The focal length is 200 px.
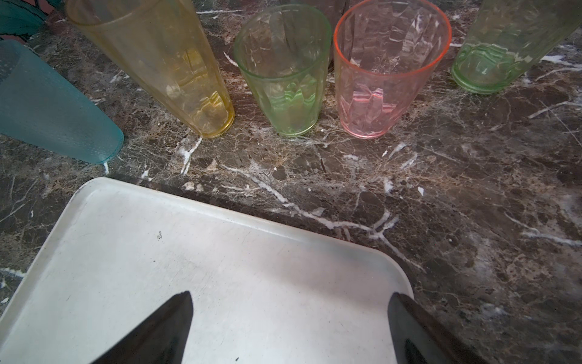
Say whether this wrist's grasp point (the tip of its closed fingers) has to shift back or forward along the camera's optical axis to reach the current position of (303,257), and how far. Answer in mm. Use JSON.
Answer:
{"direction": "forward", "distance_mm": 102}

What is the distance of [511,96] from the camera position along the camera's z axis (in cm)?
22.1

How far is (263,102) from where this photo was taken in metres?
0.193

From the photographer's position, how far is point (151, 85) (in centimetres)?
17.9

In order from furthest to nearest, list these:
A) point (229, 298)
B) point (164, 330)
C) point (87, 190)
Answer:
point (87, 190) > point (229, 298) > point (164, 330)

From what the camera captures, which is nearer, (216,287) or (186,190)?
(216,287)

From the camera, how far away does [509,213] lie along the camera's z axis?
0.185 meters

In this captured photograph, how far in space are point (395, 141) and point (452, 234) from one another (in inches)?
3.92

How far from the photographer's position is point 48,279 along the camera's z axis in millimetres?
230

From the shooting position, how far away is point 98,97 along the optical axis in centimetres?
32.8

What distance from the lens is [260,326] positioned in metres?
0.182

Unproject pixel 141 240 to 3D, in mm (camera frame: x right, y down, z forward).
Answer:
(-164, 54, 228)

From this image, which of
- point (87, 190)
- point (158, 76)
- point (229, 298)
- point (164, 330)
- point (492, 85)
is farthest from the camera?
point (87, 190)

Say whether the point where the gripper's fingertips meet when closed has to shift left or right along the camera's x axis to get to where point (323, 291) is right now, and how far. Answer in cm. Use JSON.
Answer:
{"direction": "right", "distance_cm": 3.3}

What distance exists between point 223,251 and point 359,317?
138 millimetres

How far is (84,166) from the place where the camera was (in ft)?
0.929

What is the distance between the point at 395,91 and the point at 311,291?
6.69 inches

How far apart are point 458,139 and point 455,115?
0.096 feet

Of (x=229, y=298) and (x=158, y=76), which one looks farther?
(x=229, y=298)

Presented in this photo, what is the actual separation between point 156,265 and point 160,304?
3.7 centimetres

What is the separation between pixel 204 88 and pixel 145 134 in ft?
0.466

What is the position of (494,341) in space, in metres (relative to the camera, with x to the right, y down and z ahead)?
(0.160, 0.110, 0.158)

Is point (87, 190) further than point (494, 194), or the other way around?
point (87, 190)

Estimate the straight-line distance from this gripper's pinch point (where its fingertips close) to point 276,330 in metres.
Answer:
0.108

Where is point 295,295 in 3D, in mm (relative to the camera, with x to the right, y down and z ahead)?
(6, 91, 186)

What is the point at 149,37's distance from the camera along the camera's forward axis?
0.479ft

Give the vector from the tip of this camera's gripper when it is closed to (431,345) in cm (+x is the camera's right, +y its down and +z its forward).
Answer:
(4.6, -0.4, -3.0)
